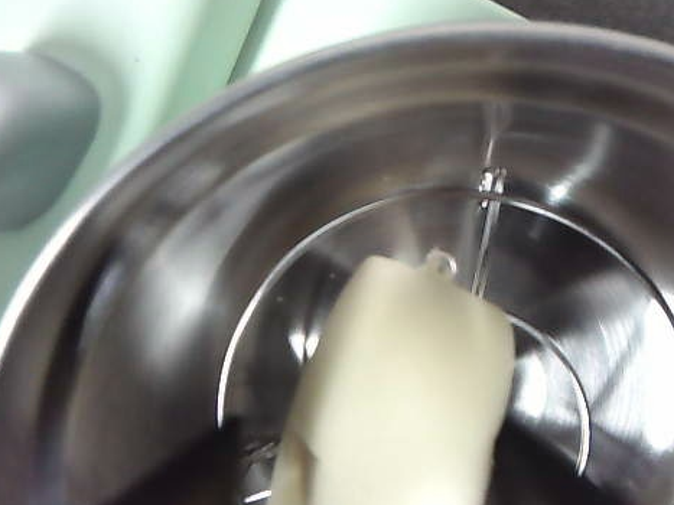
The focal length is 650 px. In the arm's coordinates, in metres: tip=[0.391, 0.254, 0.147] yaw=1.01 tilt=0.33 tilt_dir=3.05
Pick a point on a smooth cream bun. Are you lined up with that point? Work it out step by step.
Smooth cream bun: pixel (394, 433)
Spot straight below the gripper: (368, 435)
Offset right in the image ≈ 0.006 m
Offset up in the image ≈ 0.005 m
Image right, in the arm's axes = (cos(yaw), sin(yaw)) = (cos(1.01), sin(1.01)) = (0.532, 0.847)
Image up, in the arm's axes = (-sin(yaw), cos(yaw)) = (-0.847, 0.532)
Move = offset right × image right + offset up × image up = 0.006 × (0.532, 0.847) + 0.005 × (-0.847, 0.532) = (-0.001, 0.008) m
New position = tip + move = (0.391, 0.254) + (-0.001, 0.008) = (0.390, 0.262) m
Length of the move = √((-0.001)² + 0.008²) = 0.008 m
Lined up (within 0.02 m)? 0.008 < 0.02, so yes
